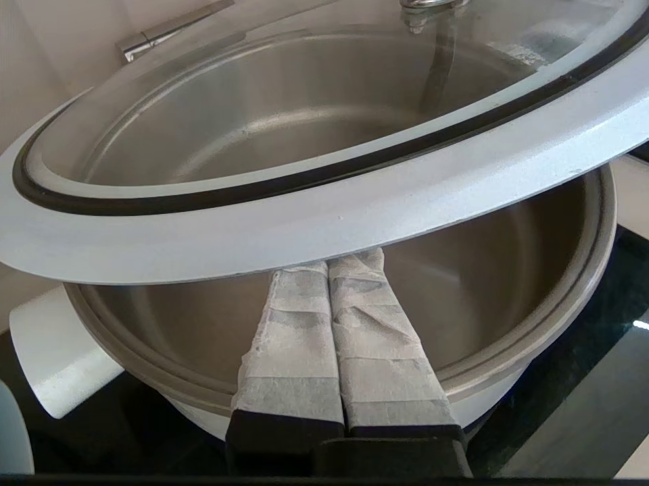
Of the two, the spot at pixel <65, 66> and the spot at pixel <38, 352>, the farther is the spot at pixel <65, 66>.
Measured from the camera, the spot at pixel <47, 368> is 21.1cm away.
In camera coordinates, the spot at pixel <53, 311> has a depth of 22.9cm.
